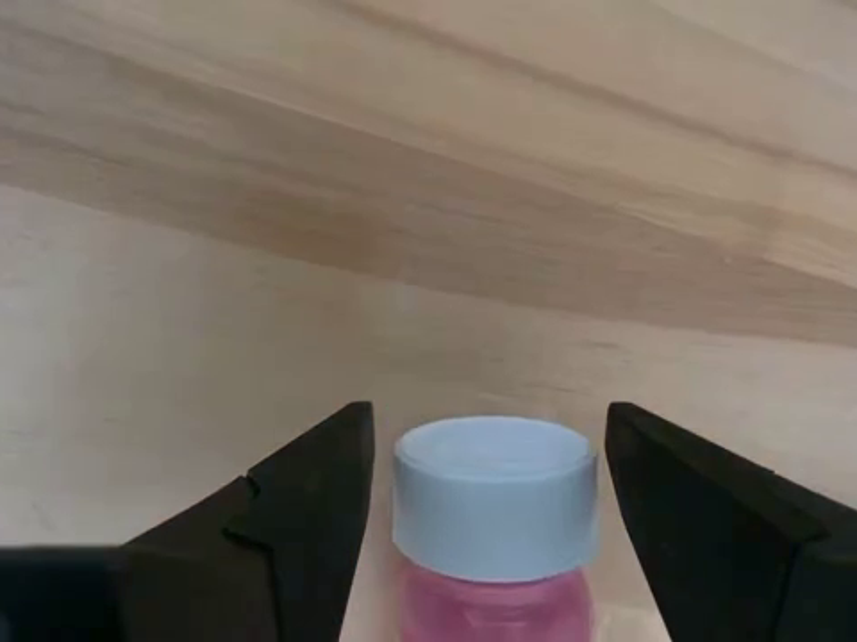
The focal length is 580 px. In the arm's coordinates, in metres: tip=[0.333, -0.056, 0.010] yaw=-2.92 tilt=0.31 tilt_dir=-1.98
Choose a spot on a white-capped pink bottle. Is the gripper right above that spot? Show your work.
White-capped pink bottle: pixel (495, 518)
Where the gripper would land: (496, 422)
Error right in the image ≈ -0.005 m
Error up in the image ≈ -0.011 m
Image right, in the arm's axes = (cos(yaw), sin(yaw)) = (cos(-2.92), sin(-2.92)) = (-0.976, -0.220)
Image up, in the arm's axes = (-sin(yaw), cos(yaw)) = (0.220, -0.976)
Move = error right · image right + error up · image up = -0.005 · (-0.976, -0.220) + (-0.011) · (0.220, -0.976) = (0.002, 0.012) m
Goal = tip + move = (0.333, -0.056) + (0.002, 0.012) = (0.335, -0.044) m
Distance to move = √(0.002² + 0.012²) = 0.012 m
Lined up (within 0.02 m)? 0.012 < 0.02, so yes
